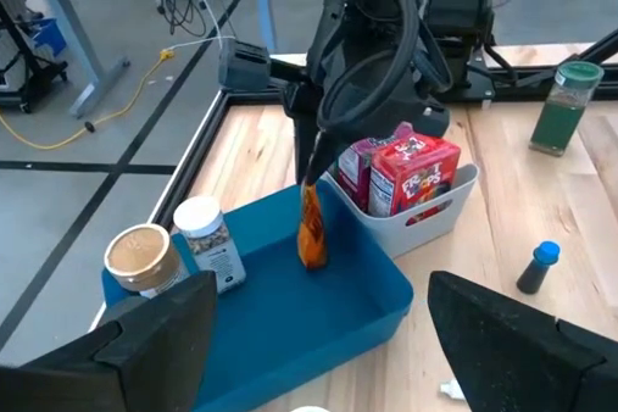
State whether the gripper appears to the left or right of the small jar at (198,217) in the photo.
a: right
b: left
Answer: a
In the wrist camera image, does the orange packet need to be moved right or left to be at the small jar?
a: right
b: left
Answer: b
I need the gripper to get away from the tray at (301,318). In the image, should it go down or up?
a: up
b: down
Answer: a
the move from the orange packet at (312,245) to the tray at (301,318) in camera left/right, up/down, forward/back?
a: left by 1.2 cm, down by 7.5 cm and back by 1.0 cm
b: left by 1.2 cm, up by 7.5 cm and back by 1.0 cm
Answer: a
